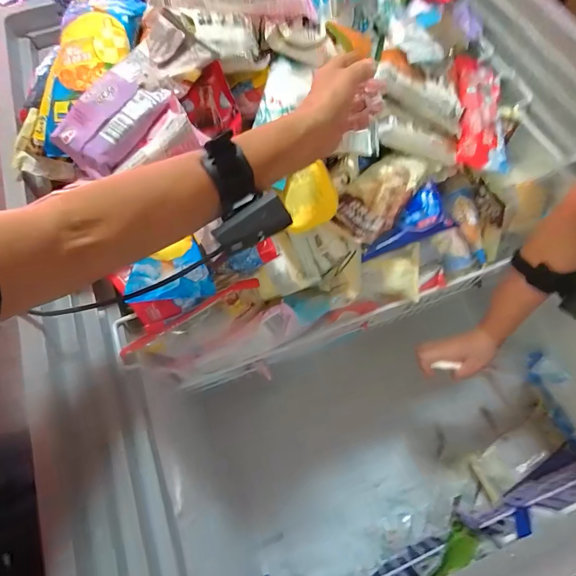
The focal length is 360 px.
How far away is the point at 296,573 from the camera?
0.646 metres

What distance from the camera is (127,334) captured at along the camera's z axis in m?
0.428

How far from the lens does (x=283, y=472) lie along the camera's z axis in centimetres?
71.9

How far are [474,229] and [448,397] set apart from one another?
1.194 feet

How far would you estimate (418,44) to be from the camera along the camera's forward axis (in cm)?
46.6

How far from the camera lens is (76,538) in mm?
347

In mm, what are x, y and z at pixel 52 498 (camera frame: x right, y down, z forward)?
(-235, 210, 355)

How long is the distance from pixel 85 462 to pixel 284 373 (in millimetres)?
448

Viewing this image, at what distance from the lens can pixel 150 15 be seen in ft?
1.305

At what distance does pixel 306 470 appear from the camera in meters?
0.725

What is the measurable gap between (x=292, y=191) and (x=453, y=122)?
9.70 inches

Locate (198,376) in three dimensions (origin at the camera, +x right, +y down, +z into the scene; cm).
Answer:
(-12.3, 12.3, 49.1)

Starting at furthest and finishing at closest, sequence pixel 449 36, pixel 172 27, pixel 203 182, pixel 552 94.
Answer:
1. pixel 449 36
2. pixel 552 94
3. pixel 172 27
4. pixel 203 182

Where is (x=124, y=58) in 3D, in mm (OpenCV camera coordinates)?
(-176, -246, 383)

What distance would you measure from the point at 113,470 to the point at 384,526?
53.7 cm

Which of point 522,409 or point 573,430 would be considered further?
point 522,409

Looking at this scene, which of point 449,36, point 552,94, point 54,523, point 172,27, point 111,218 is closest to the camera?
point 111,218

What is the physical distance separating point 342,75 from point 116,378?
1.286 ft

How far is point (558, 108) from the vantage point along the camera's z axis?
502 millimetres

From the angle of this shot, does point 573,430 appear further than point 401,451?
No

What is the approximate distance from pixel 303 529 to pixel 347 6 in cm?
85.2

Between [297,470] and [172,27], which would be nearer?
[172,27]

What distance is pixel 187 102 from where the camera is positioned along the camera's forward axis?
0.399 m
